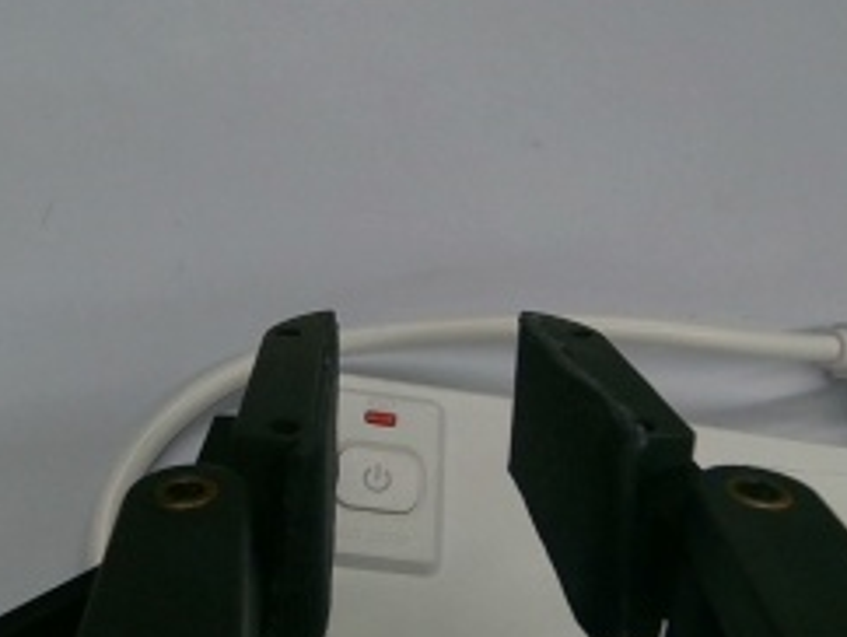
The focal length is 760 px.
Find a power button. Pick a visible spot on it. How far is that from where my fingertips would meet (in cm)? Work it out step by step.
Where the fingertips would meet: at (442, 385), depth ≈ 11.2 cm
Power button: at (383, 481), depth ≈ 15.8 cm
Forward = object depth - fingertip depth = 15.8 - 11.2 = 4.6 cm
Right of the fingertips ≈ -0.8 cm
Down from the fingertips ≈ 2.1 cm
Total distance = sqrt(forward^2 + right^2 + down^2) = sqrt(4.6^2 + (-0.8)^2 + 2.1^2) = 5.1 cm
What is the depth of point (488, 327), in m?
0.186
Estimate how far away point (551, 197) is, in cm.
23.9
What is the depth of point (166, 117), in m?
0.226
